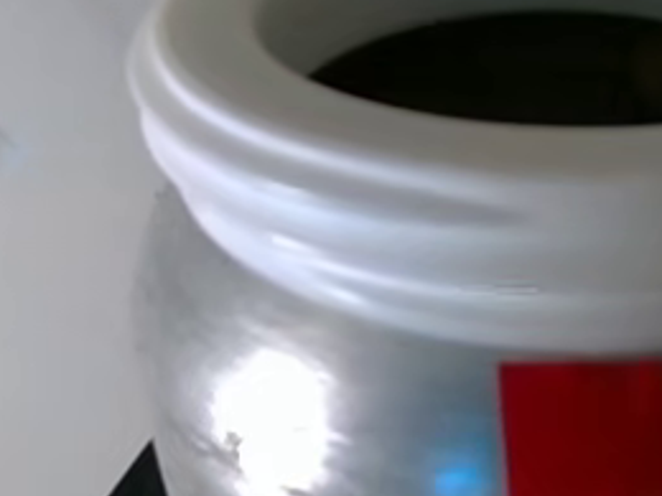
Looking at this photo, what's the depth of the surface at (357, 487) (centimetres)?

Roughly 6.1 centimetres.

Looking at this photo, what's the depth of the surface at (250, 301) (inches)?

Roughly 2.6 inches.

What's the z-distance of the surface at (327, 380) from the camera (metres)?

Roughly 0.063 metres.

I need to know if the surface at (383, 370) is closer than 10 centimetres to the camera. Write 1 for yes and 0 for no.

1

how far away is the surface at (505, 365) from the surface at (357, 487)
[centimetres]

Roughly 1.2 centimetres.

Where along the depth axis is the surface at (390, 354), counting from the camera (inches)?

Roughly 2.4 inches.

